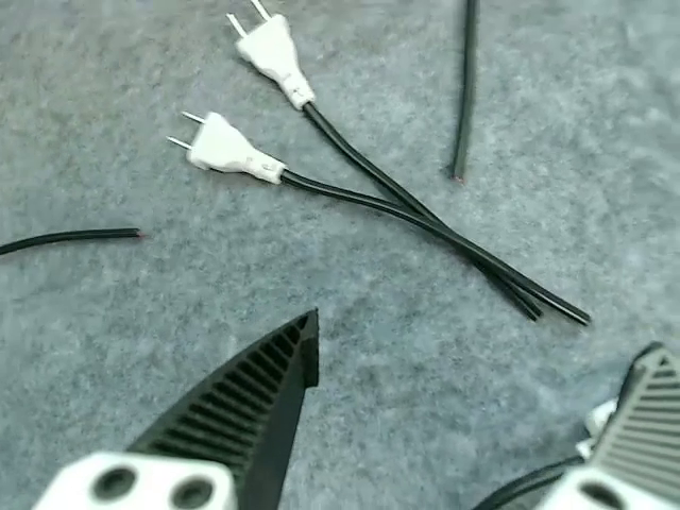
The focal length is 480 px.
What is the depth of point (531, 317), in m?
0.176
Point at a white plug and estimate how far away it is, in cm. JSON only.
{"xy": [220, 149], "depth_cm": 19.9}
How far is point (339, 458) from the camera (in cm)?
18.0
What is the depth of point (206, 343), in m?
0.196
